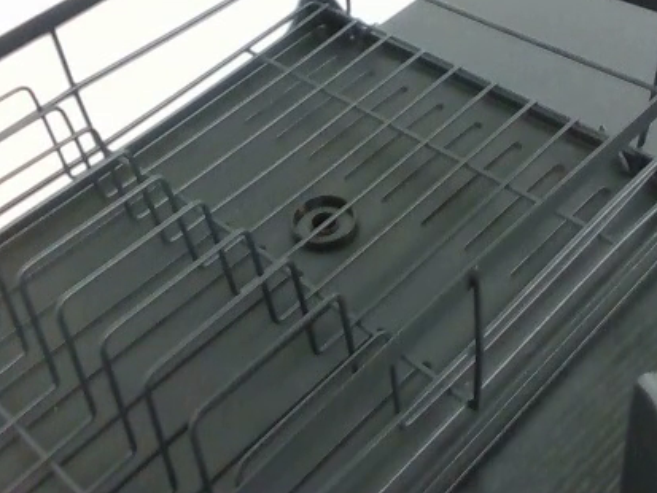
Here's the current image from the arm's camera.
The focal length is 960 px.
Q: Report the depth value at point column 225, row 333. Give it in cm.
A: 53.2 centimetres
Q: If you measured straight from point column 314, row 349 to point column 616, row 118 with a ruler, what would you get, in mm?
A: 270 millimetres
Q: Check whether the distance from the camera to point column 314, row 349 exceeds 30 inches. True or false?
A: false
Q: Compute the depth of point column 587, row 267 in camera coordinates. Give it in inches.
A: 21.3 inches
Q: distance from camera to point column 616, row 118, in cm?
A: 63.5 centimetres
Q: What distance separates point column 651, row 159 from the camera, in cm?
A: 56.0 centimetres
